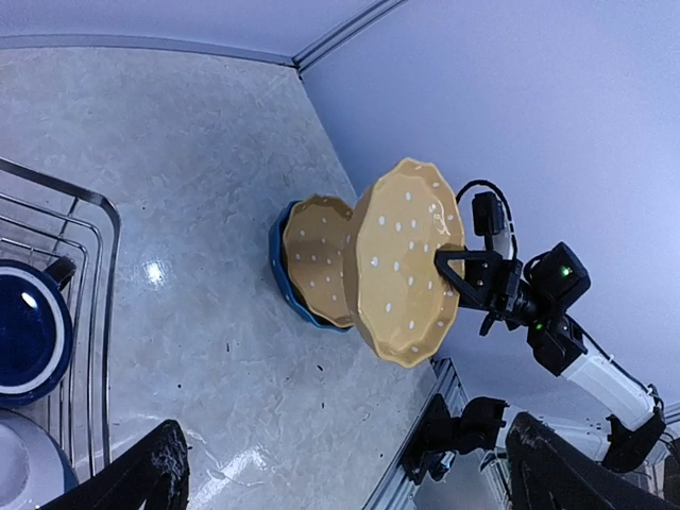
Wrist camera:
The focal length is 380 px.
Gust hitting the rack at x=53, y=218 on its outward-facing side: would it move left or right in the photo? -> right
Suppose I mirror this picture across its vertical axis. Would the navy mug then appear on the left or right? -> right
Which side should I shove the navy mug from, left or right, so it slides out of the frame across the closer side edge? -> right
